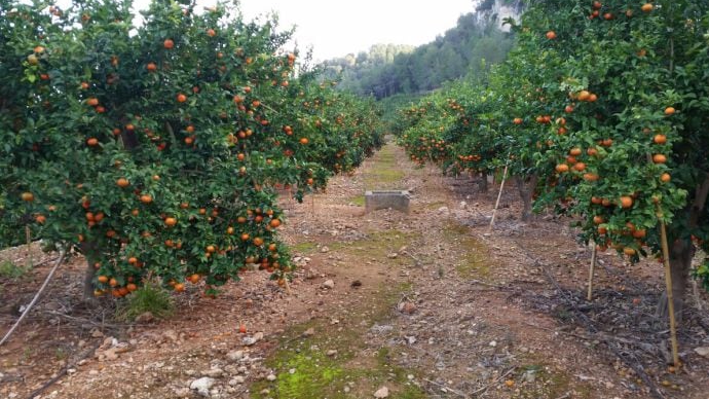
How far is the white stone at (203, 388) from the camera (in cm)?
406.6
